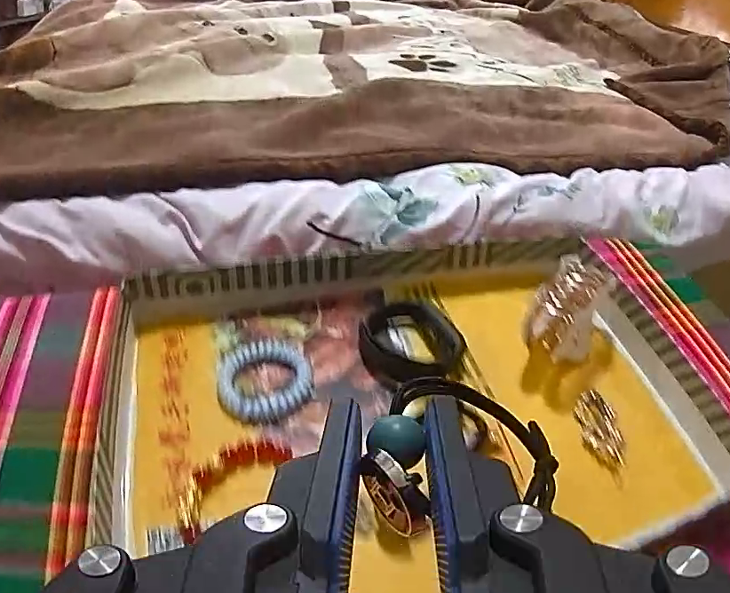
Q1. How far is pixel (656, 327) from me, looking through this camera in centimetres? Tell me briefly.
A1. Maybe 31.6 centimetres.

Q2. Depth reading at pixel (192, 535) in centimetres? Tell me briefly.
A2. I'd say 22.6 centimetres.

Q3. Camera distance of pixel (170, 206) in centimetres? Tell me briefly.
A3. The depth is 54.6 centimetres.

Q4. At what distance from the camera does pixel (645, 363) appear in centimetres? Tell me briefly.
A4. 32.6 centimetres from the camera.

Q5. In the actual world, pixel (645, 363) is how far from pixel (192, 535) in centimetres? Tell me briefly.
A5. I get 29.0 centimetres.

